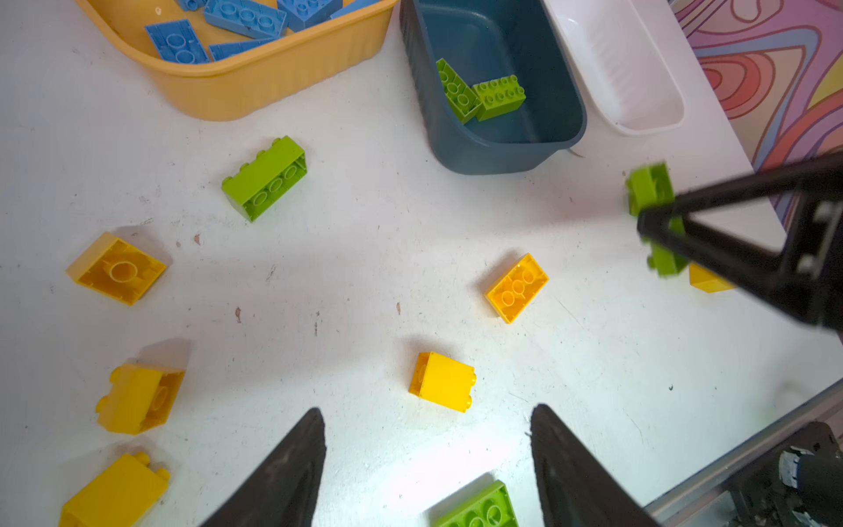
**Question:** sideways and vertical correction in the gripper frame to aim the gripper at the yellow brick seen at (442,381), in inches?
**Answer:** 0.6 inches to the right, 3.5 inches down.

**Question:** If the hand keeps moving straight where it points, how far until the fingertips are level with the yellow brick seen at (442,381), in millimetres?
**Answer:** 98 millimetres.

